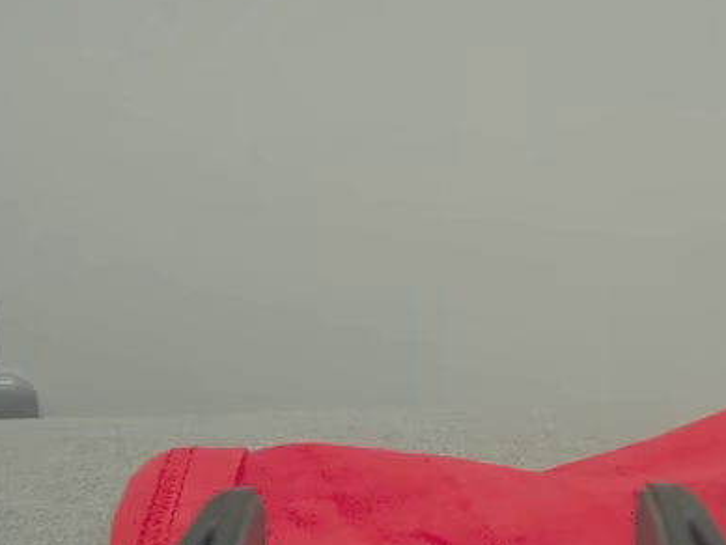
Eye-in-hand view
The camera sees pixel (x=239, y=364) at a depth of 27 in.
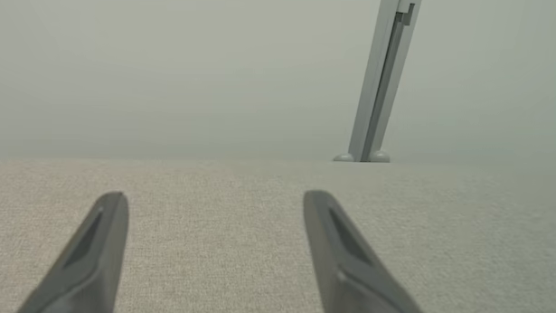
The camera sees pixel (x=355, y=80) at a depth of 31 in.
